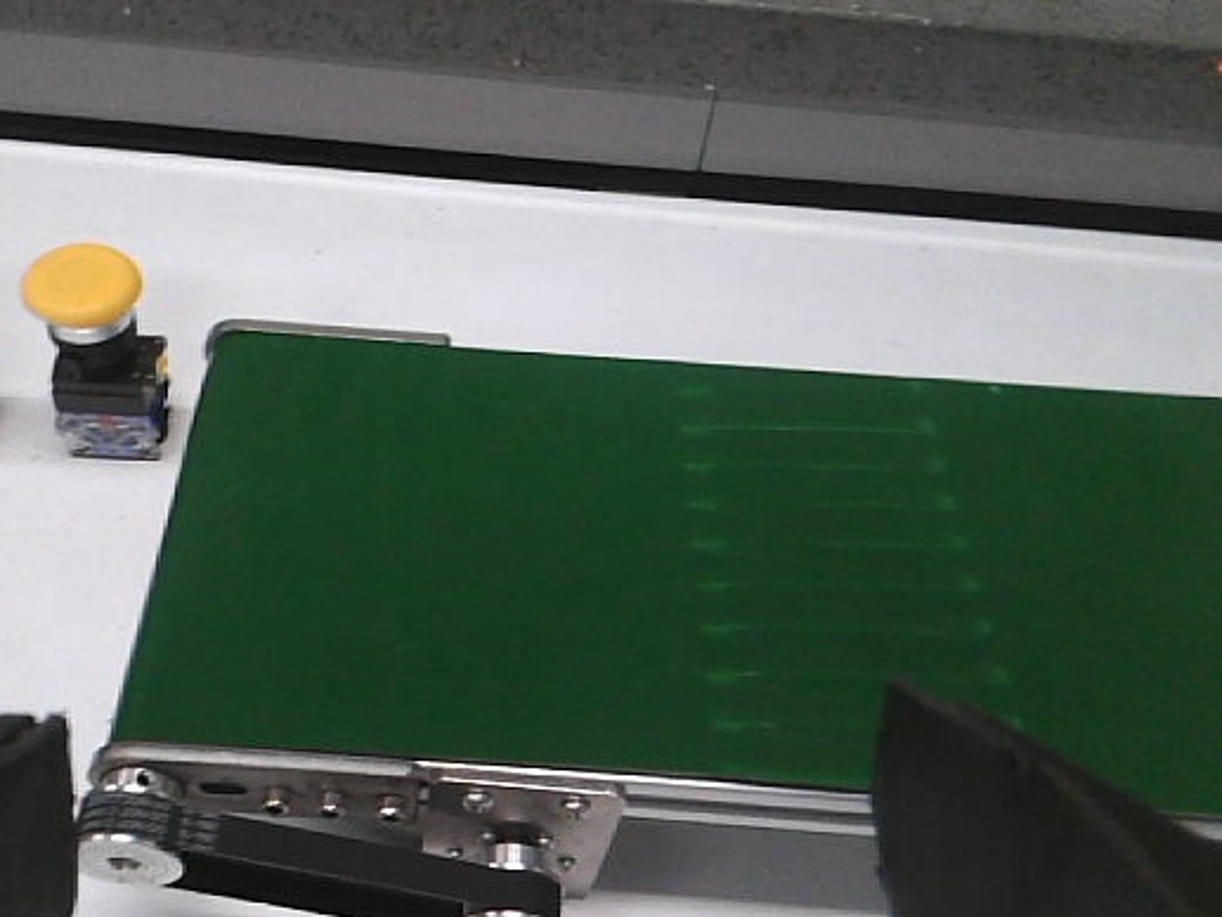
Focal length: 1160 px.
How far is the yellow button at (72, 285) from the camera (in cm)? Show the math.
Real size ≈ 3.7 cm
Edge pixels: (22, 285), (140, 285)
Size in pixels = 140 − 22 = 118 px
Distance from the camera = focal length × real size ÷ size in pixels = 1160 × 3.7 ÷ 118 = 36.4 cm
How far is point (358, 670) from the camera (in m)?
0.304
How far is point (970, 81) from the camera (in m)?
0.492
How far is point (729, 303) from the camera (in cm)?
50.3
